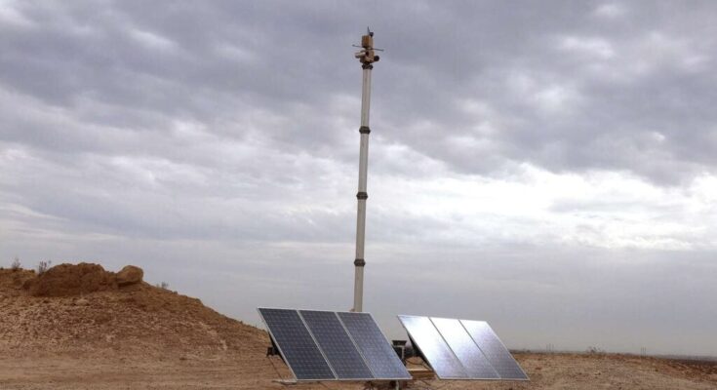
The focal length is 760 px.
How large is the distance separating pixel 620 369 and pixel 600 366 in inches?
27.6

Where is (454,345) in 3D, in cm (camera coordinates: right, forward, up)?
(235, 1877, -370)

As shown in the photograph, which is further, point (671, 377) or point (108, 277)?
point (108, 277)

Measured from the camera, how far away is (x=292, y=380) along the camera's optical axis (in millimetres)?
15875

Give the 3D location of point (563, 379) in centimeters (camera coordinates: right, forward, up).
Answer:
(670, 2498, -605)

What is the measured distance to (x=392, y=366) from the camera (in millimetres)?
16828

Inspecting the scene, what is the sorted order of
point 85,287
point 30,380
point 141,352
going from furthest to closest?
point 85,287, point 141,352, point 30,380

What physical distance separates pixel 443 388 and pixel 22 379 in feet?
43.0

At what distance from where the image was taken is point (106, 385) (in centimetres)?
2359

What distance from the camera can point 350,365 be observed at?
1611 cm

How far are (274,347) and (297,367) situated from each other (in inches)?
33.9

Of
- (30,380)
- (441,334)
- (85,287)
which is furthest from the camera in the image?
(85,287)

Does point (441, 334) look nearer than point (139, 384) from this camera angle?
Yes

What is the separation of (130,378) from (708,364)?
2577 cm

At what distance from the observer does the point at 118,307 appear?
32781 millimetres

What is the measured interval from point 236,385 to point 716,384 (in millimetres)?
16182

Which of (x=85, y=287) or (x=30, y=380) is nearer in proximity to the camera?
(x=30, y=380)

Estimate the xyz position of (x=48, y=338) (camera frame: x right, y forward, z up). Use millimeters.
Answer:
(-11975, 29484, -5555)

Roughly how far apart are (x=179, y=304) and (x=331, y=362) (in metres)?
20.6

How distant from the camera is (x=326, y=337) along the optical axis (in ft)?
54.4

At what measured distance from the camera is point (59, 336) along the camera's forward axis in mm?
29734

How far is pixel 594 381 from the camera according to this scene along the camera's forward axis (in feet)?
80.5

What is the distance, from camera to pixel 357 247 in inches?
846
